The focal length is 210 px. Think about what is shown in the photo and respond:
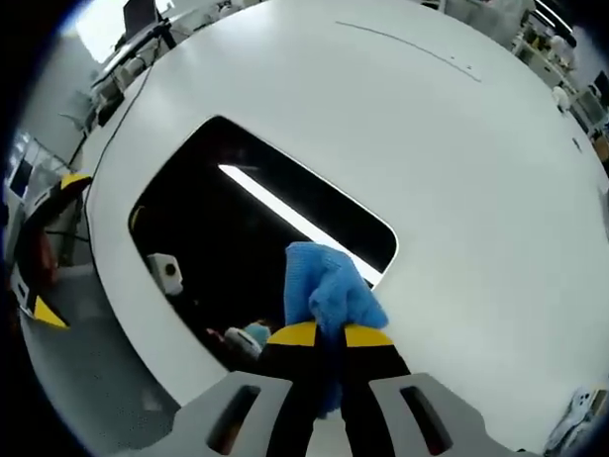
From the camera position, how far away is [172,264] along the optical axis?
151 millimetres

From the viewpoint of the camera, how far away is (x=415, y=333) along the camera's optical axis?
4.74 inches

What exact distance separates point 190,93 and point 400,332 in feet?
1.219

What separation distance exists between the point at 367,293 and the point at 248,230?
9.3 centimetres

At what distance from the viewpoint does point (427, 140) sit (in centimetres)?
15.9

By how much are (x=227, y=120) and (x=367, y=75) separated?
169 mm

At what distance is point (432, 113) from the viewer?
0.168 metres

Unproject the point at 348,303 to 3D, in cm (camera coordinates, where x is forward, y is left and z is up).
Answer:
(10.2, -2.2, -3.9)

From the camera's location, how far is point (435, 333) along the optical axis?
0.387 feet

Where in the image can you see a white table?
[465, 166]

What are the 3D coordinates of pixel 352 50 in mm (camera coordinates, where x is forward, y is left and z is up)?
(213, -62, 255)

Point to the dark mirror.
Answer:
(208, 216)

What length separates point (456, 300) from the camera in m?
0.122

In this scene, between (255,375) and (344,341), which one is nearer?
(255,375)

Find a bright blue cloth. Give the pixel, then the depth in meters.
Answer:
(326, 293), 0.100 meters

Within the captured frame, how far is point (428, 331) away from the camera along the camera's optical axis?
0.119 m

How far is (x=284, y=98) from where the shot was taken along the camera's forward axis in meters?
0.190

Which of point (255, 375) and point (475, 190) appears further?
point (475, 190)

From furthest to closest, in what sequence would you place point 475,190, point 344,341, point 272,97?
1. point 272,97
2. point 475,190
3. point 344,341

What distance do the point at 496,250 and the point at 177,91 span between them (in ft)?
1.501
